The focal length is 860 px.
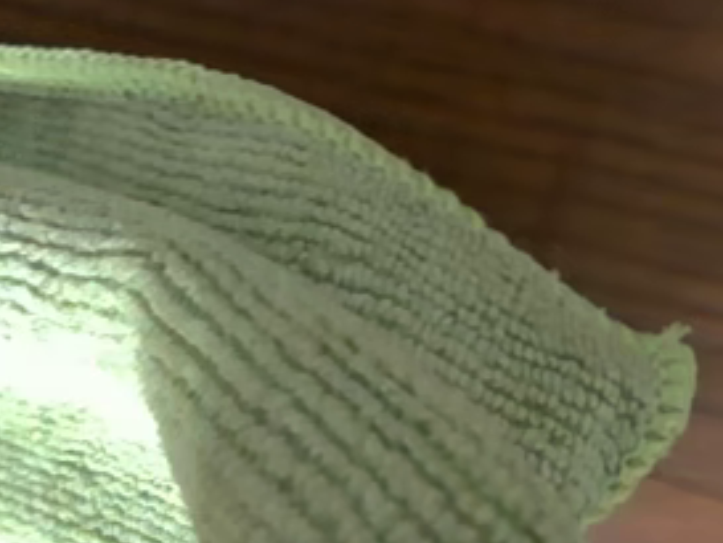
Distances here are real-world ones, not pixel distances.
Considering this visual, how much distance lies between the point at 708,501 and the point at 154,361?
114 mm

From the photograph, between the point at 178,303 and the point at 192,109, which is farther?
the point at 192,109

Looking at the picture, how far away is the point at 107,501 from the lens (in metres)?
0.157

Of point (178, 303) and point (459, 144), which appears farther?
point (459, 144)

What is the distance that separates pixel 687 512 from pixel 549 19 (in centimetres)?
9.7

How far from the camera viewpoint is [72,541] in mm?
159

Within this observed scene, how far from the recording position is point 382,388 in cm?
8.8

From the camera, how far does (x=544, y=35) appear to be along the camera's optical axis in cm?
14.0

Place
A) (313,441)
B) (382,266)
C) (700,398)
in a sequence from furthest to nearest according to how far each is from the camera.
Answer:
(700,398), (382,266), (313,441)

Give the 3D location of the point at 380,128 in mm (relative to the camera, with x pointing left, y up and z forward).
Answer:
(-3, 24, 147)

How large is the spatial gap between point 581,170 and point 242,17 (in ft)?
0.203

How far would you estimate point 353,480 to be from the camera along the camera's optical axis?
0.265 feet

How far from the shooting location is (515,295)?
13.7cm

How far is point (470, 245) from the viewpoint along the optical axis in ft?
0.452

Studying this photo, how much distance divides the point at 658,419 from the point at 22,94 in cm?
12.1

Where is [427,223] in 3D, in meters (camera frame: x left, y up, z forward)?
(-0.011, 0.007, 0.137)

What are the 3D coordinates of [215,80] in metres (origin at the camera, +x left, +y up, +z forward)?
(0.023, 0.031, 0.143)

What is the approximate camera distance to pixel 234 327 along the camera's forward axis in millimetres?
98

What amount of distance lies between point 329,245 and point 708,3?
0.071 metres

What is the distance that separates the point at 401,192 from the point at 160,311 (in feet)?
0.162

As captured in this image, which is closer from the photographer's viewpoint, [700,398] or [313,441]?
[313,441]

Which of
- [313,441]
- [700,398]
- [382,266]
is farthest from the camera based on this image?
[700,398]

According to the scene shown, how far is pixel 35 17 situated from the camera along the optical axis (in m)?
0.148
